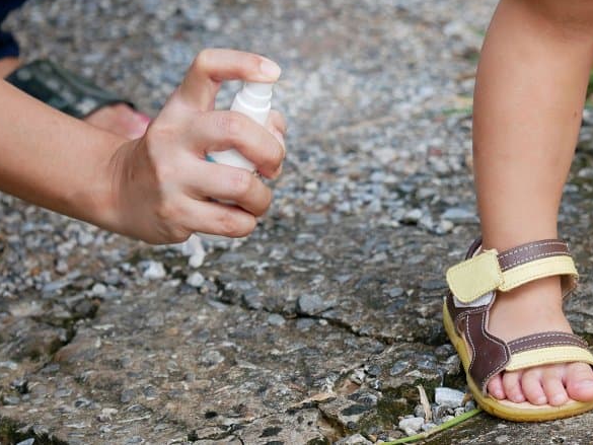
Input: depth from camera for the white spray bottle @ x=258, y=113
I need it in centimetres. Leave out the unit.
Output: 89.7
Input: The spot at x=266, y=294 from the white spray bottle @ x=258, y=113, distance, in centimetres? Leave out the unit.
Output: 29.9
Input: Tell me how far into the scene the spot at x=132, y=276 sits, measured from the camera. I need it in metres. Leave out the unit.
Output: 1.222
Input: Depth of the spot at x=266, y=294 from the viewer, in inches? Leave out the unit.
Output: 46.2
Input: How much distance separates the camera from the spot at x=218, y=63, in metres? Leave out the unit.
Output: 0.873
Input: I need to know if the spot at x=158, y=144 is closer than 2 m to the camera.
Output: yes
